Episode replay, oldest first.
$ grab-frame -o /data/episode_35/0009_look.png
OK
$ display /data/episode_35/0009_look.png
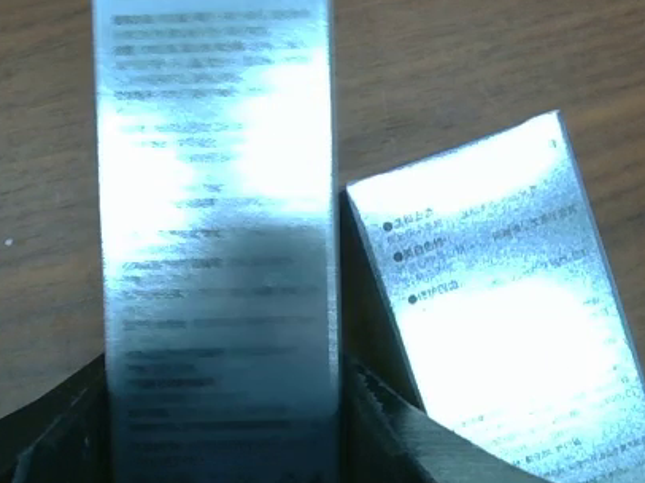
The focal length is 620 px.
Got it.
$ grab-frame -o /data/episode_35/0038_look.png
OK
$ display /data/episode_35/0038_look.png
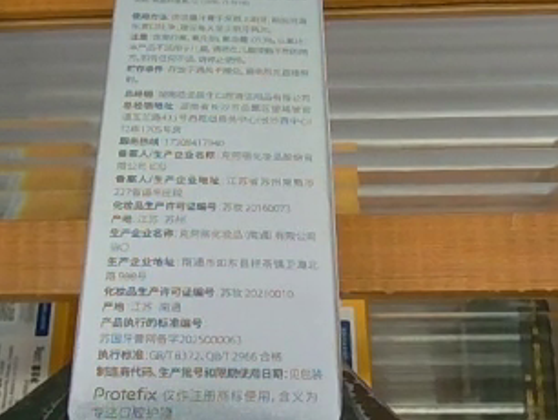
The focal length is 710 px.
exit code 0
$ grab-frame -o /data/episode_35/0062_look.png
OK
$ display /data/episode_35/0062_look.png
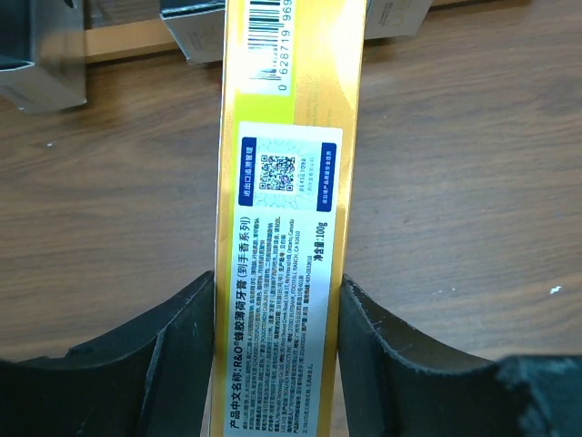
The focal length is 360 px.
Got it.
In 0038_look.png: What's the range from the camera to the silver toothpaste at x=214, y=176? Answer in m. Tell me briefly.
Approximately 0.130 metres.
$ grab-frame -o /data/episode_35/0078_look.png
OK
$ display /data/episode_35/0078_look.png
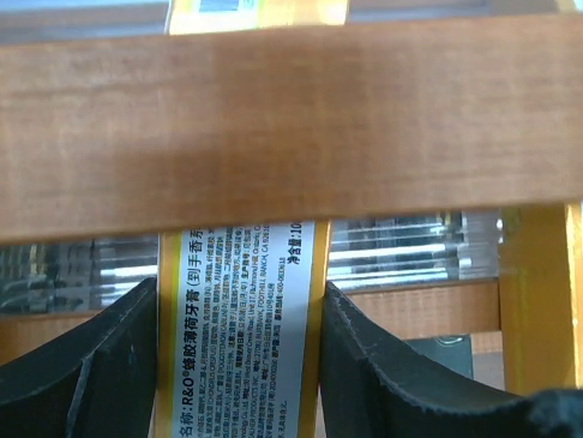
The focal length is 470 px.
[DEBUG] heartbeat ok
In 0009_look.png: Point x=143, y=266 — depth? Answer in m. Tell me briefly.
0.114 metres or so.
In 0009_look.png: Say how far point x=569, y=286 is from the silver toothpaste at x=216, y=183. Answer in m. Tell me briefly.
0.069 metres
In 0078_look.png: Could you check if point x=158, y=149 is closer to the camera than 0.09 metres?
yes
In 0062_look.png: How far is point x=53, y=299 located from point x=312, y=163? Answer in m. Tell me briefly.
I'd say 0.233 metres.
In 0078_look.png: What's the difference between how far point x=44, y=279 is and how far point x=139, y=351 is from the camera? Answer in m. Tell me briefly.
0.087 metres more distance.
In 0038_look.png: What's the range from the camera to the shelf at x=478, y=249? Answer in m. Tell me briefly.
Its depth is about 0.170 metres.
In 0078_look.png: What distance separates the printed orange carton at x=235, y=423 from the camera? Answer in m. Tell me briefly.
Estimated at 0.117 metres.
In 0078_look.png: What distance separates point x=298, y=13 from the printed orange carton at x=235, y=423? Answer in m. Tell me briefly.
Somewhere around 0.104 metres.
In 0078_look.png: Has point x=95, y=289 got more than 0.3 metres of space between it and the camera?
no
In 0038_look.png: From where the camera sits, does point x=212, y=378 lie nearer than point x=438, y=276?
yes
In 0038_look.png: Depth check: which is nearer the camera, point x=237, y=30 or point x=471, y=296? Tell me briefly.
I'd say point x=237, y=30.
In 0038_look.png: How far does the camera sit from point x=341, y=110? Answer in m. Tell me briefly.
I'd say 0.205 metres.
